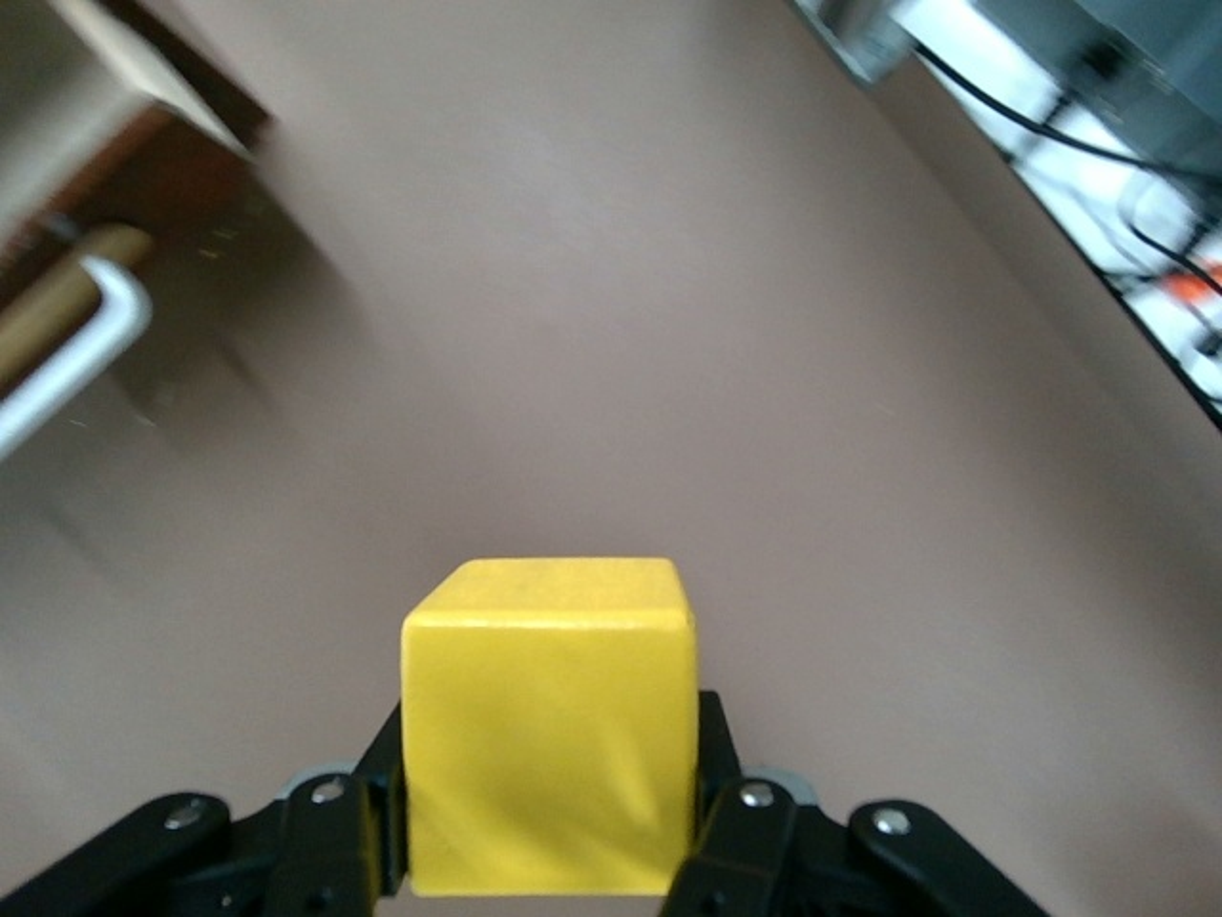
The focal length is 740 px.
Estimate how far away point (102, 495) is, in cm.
50.9
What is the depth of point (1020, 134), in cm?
47.5
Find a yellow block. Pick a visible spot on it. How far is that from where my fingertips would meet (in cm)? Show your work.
Where the fingertips would meet: at (567, 730), depth ≈ 16.4 cm
Yellow block: at (548, 669), depth ≈ 12.3 cm
Forward = object depth - fingertip depth = 12.3 - 16.4 = -4.1 cm
Right of the fingertips ≈ 0.0 cm
Down from the fingertips ≈ -2.5 cm
Distance = sqrt(forward^2 + right^2 + down^2) = sqrt((-4.1)^2 + 0.0^2 + (-2.5)^2) = 4.8 cm
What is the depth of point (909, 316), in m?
0.485
